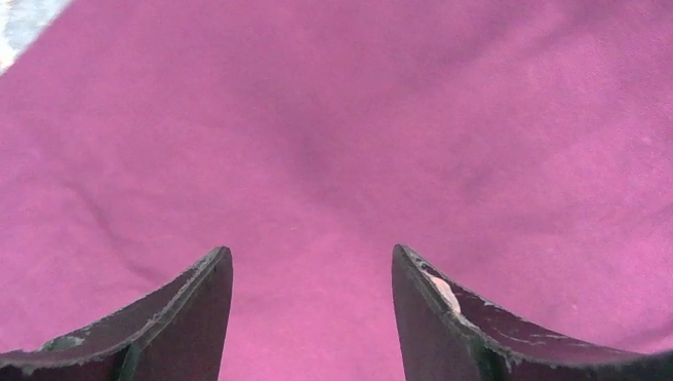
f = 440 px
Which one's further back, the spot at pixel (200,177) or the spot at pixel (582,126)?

the spot at pixel (200,177)

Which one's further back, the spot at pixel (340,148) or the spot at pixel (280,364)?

the spot at pixel (280,364)

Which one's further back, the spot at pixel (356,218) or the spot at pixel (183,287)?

the spot at pixel (356,218)

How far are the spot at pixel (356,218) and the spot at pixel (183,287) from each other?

5.2 inches

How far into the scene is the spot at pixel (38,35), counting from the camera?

9.2 inches

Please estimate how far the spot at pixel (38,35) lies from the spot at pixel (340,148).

6.9 inches

